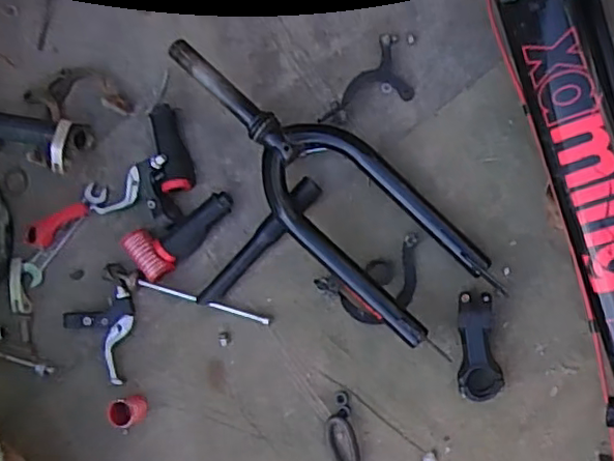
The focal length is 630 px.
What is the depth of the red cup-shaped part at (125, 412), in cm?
75.6
